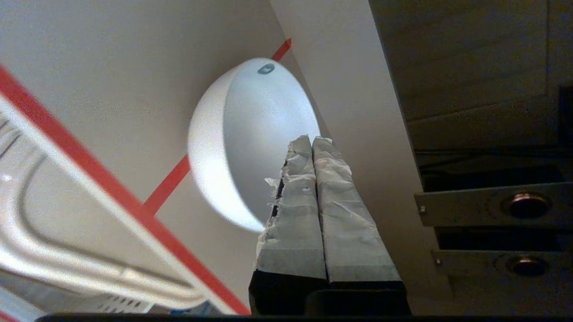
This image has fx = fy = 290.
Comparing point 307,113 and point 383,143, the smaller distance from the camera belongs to point 307,113.
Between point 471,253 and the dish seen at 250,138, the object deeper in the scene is point 471,253.
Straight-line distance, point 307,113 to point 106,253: 8 inches.
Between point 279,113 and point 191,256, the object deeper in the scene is point 279,113.
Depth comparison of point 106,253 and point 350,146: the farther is point 350,146.
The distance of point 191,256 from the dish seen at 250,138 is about 4 inches.
